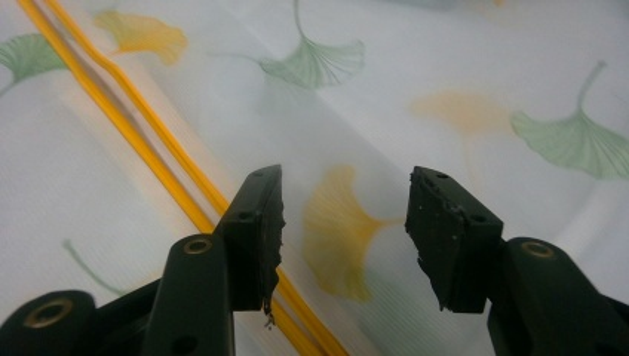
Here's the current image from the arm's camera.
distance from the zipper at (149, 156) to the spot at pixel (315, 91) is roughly 8.5 cm
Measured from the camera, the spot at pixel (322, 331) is 11.9 cm away.
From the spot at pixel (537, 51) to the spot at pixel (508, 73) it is 2.9 cm.
